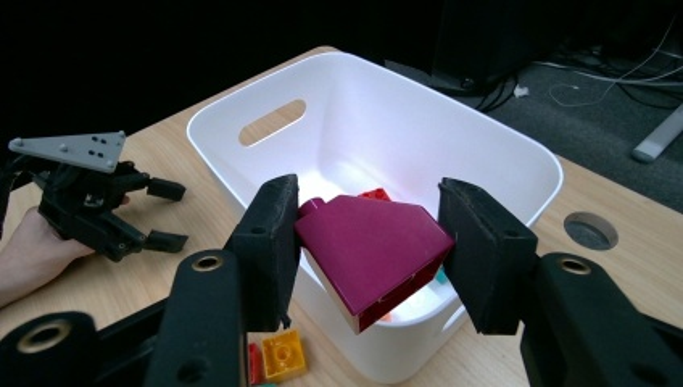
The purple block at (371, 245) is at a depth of 95mm.
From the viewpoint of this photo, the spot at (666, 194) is 1194mm away.
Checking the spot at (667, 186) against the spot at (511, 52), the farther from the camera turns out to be the spot at (511, 52).
